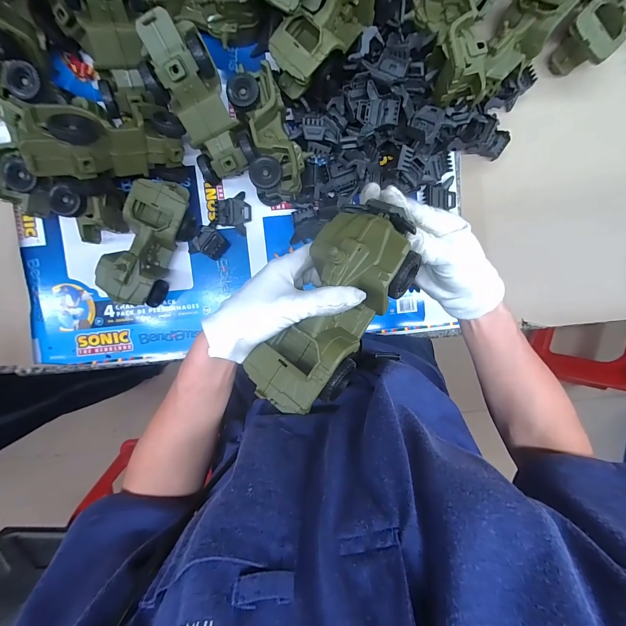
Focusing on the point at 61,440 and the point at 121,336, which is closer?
the point at 121,336

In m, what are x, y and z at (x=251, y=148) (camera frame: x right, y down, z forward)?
(-0.085, -0.227, 0.427)

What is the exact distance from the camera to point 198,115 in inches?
16.08

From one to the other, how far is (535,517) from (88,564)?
12.39 inches

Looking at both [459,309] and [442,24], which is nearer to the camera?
[459,309]

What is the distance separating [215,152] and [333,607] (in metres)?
0.489

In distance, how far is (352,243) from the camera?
0.246 m

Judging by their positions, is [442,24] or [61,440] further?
[61,440]

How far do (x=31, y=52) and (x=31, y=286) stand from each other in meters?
0.322

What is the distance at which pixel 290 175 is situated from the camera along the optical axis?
43.2cm

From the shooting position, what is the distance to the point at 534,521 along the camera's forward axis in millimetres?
174

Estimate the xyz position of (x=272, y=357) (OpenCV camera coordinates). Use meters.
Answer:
(-0.035, 0.038, 0.265)

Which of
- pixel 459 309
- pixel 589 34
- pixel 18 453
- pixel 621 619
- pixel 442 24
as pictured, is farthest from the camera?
pixel 18 453

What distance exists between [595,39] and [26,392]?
3.788 ft

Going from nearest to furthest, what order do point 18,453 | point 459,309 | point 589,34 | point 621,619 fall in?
point 621,619 → point 459,309 → point 589,34 → point 18,453

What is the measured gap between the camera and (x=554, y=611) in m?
0.137

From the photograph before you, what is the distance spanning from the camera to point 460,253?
29.9 centimetres

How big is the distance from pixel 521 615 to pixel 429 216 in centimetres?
26.7

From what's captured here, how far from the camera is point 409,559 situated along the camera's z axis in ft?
0.505

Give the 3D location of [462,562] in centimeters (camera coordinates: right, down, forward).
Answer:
(7.1, 11.9, 14.7)

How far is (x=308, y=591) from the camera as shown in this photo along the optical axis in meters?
0.149

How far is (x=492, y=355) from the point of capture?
0.329 meters

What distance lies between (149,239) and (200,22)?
31.2cm
